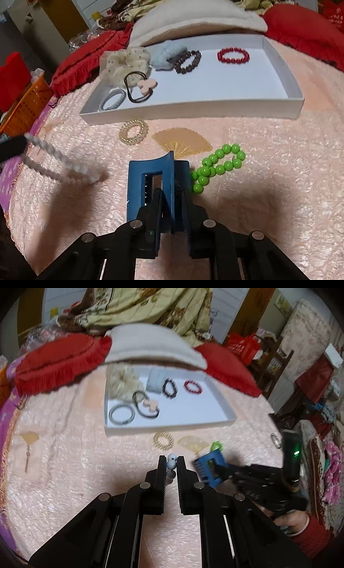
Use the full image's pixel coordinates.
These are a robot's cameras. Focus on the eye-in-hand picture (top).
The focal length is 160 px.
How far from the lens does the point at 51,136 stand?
313 mm

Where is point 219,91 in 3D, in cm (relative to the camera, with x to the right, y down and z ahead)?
(6.7, -7.0, 21.2)

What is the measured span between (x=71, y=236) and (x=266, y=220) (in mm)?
229

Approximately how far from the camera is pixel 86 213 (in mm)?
163

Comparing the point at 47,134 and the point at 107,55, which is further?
the point at 47,134

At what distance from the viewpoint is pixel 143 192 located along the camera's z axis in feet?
0.41

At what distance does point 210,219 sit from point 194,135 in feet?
0.38

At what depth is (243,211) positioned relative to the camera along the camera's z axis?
119 millimetres

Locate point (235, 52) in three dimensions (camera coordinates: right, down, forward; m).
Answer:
(0.127, -0.175, 0.262)

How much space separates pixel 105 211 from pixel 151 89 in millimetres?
197

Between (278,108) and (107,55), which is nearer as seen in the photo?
(278,108)

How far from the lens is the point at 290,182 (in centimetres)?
11.7

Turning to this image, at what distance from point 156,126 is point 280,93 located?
0.603ft

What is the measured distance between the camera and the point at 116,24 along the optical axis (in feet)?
2.28

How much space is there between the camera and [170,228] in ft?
0.33

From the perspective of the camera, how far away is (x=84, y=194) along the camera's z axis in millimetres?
181
